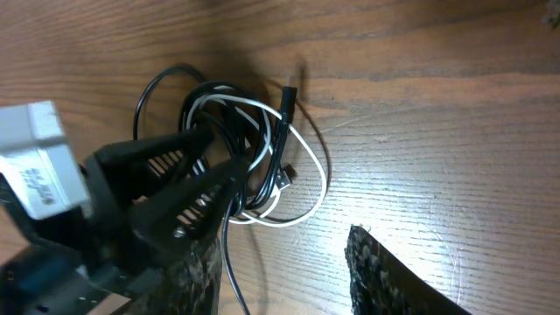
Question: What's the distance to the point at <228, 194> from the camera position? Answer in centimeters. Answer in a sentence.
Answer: It's 19.6 cm away.

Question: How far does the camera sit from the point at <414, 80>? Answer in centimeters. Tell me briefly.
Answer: Close to 17.0 cm.

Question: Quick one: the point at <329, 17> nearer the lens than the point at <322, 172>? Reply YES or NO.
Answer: YES

